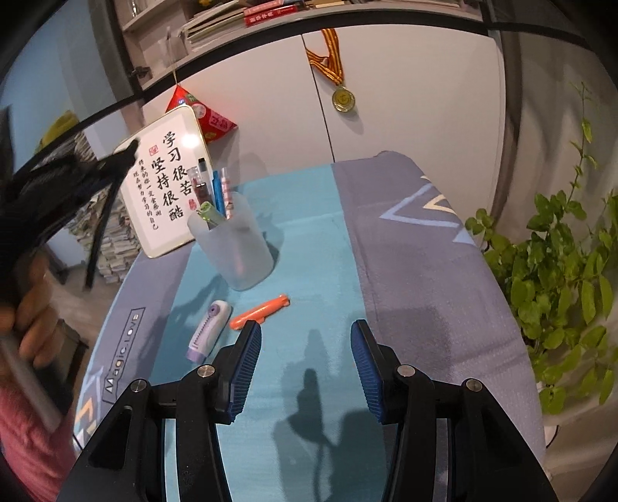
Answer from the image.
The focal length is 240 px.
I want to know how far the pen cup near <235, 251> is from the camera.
It's roughly 0.241 m from the lens.

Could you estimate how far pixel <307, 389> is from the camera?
Somewhere near 0.182 m.

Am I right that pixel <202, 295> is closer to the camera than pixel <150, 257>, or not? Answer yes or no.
yes

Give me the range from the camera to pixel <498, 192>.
Roughly 0.594 m from the viewpoint.

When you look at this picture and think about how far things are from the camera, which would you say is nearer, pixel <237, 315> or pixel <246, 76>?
That would be pixel <237, 315>.

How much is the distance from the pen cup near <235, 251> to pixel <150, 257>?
It comes to 0.269 m.

